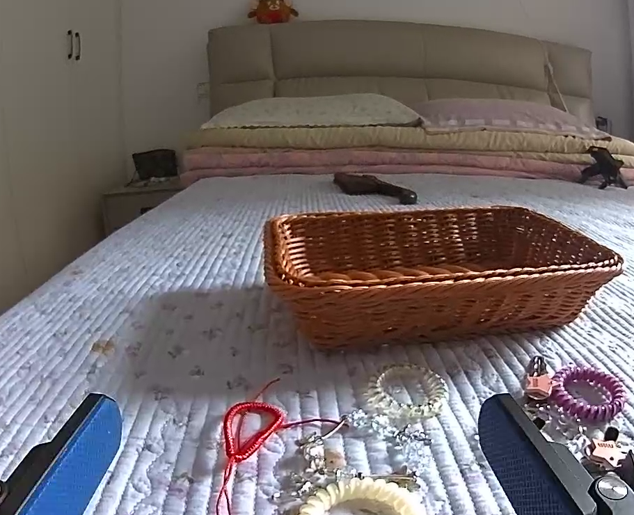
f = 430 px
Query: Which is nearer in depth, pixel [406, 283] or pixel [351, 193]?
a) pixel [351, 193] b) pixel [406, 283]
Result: b) pixel [406, 283]
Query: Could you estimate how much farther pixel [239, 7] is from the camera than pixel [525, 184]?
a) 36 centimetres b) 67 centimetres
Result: b) 67 centimetres
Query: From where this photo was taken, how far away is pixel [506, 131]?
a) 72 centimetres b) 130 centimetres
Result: b) 130 centimetres
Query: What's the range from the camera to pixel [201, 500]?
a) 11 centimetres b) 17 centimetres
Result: b) 17 centimetres
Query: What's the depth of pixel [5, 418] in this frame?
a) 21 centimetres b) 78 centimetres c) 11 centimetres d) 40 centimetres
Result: a) 21 centimetres
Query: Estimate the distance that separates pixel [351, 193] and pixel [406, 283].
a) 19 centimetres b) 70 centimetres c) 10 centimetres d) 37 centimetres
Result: b) 70 centimetres
